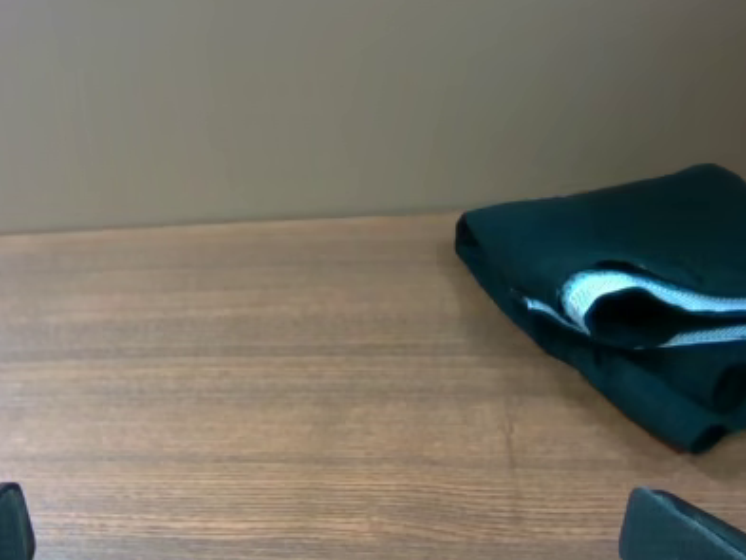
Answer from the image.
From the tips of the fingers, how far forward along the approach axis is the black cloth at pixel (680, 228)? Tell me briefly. The black cloth at pixel (680, 228) is 0.345 metres ahead.
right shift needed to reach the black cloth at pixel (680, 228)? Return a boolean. true
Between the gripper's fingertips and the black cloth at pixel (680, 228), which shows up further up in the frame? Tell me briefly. The black cloth at pixel (680, 228) is further up in the frame.
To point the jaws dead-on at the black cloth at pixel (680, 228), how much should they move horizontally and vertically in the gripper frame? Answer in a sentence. Move the gripper 0.240 metres to the right and 0.070 metres down.
